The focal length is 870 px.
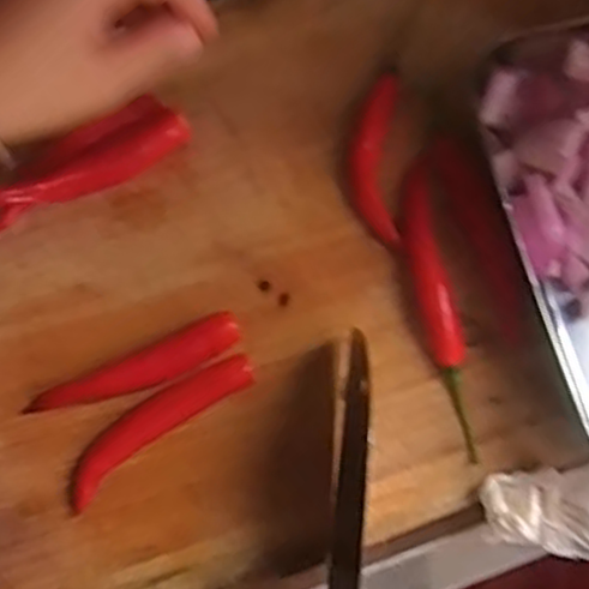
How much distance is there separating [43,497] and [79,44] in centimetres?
24.5

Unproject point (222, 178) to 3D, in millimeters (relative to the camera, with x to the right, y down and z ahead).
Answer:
(-41, -67, 503)

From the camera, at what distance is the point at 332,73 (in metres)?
0.52

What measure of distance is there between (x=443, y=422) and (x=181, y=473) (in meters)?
0.14

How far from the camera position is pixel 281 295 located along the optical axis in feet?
1.60

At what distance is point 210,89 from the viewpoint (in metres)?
0.52

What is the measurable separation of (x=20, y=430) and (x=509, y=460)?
0.859 ft

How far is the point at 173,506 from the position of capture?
46.6 centimetres

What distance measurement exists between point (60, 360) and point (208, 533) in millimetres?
123

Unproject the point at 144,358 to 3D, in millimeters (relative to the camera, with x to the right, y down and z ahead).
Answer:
(-79, 33, 463)

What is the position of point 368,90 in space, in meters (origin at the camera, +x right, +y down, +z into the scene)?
(0.044, -0.120, 0.510)

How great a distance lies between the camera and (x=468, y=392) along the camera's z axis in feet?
1.55

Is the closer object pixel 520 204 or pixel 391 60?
pixel 520 204

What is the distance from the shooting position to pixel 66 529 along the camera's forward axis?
461 millimetres

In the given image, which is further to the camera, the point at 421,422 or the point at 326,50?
the point at 326,50

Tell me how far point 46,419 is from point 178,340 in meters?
0.08

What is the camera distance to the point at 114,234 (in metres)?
0.49

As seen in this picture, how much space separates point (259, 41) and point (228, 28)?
0.02 meters

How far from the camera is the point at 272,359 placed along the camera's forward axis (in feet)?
1.58

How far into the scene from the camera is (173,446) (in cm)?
47.3
